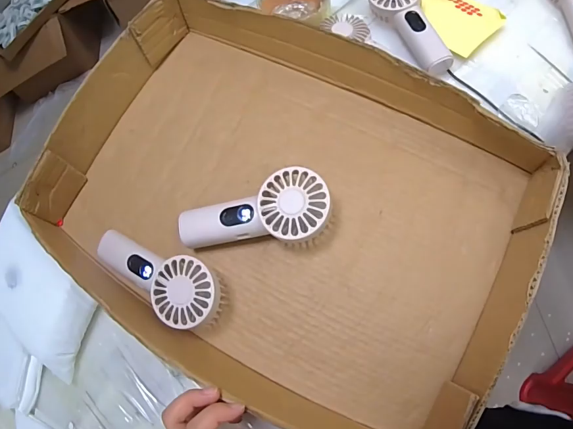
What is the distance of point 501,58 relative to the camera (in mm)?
388

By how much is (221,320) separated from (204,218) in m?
0.093

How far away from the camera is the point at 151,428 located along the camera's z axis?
0.348 metres

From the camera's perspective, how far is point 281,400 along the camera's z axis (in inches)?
12.31

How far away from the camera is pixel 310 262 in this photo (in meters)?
0.364

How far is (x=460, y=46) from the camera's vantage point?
0.383 meters

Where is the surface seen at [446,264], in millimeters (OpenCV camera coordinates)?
(140, 46, 336)

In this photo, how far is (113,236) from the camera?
369mm

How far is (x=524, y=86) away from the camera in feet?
1.217

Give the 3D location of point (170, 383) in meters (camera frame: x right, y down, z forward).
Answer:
(-0.121, 0.164, 0.361)

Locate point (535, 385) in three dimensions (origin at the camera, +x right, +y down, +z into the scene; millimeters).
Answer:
(630, 483, 860)

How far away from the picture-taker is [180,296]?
33.4 centimetres

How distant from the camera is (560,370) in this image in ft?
2.651

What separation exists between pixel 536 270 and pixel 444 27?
0.294 metres
